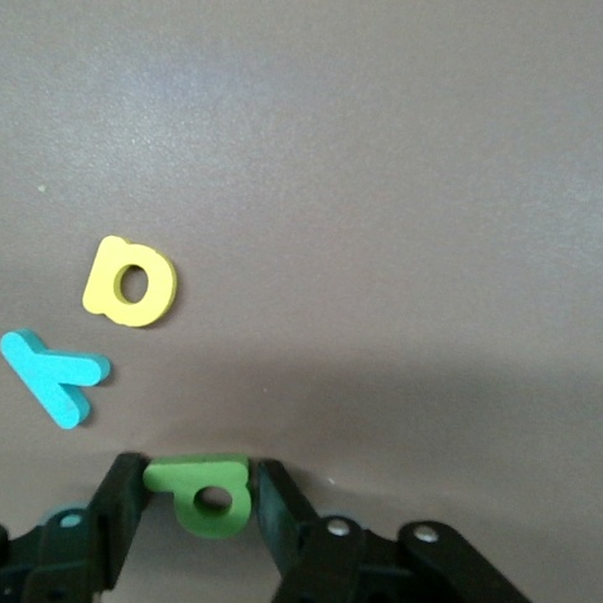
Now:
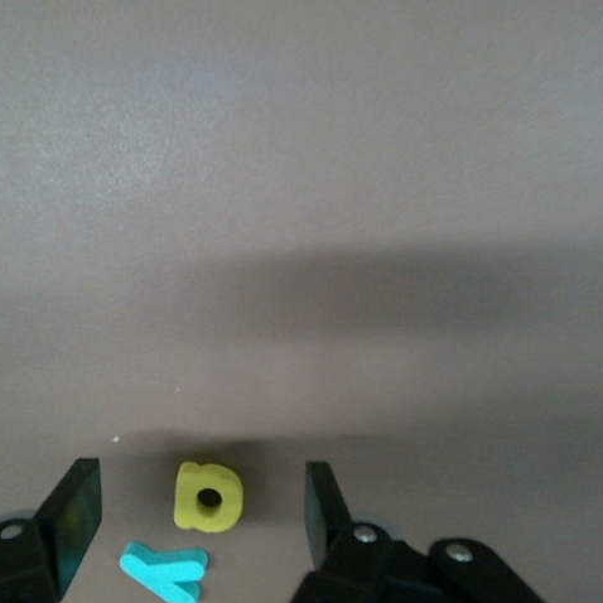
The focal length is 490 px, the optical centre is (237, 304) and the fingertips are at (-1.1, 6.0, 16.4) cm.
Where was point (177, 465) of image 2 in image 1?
[101, 237]
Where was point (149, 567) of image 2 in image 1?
[35, 355]
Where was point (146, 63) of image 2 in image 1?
out of view
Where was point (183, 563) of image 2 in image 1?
[78, 359]
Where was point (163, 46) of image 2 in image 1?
out of view
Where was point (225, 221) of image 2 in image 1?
out of view
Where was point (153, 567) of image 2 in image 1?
[40, 356]
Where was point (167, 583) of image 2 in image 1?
[50, 381]
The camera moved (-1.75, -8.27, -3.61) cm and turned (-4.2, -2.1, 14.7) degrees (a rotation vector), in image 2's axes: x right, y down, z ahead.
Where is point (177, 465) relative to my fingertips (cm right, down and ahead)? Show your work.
Same point in image 1: (101, 237)
Lens distortion: small
Corrected for the turn = (101, 237) rotated by (4.2, 2.1, -14.7) degrees = (102, 236)
Disparity in y = 236 - 465 = -229 px
Pixels from centre = 236 - 304 = -68 px
Depth = (focal length * move down - pixels from centre * move ahead) / disparity = (490 * (-8.27) - (-68) * (-3.61)) / (-229) = (-4052.3 - 245.48) / (-229) = -4297.78 / (-229) = 18.8 cm
Right of the camera = (x - centre x) * depth / focal length = (177 - 237) * 18.8 / 490 = -2.3 cm
Down from the camera = (y - centre y) * depth / focal length = (465 - 304) * 18.8 / 490 = 6.2 cm
From the fingertips = (right, down, depth) - fingertips = (-2.3, 6.2, 18.8) - (-1.1, 6.0, 16.4) = (-1.2, 0.2, 2.4) cm
Would closing now pinch that exact spot? no
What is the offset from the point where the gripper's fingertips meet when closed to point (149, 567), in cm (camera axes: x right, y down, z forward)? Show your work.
Same point in image 1: (35, 355)
Lens distortion: small
Corrected for the turn = (35, 355) rotated by (4.2, 2.1, -14.7) degrees = (72, 365)
Disparity in y = 365 - 567 = -202 px
Pixels from centre = 365 - 304 = 61 px
Depth = (focal length * move down - pixels from centre * move ahead) / disparity = (490 * (-8.27) - 61 * (-3.61)) / (-202) = (-4052.3 - (-220.21)) / (-202) = -3832.09 / (-202) = 19.0 cm
Right of the camera = (x - centre x) * depth / focal length = (149 - 237) * 19.0 / 490 = -3.4 cm
Down from the camera = (y - centre y) * depth / focal length = (567 - 304) * 19.0 / 490 = 10.2 cm
From the fingertips = (right, down, depth) - fingertips = (-3.4, 10.2, 19.0) - (-1.1, 6.0, 16.4) = (-2.3, 4.2, 2.6) cm
Would closing now pinch that exact spot? no
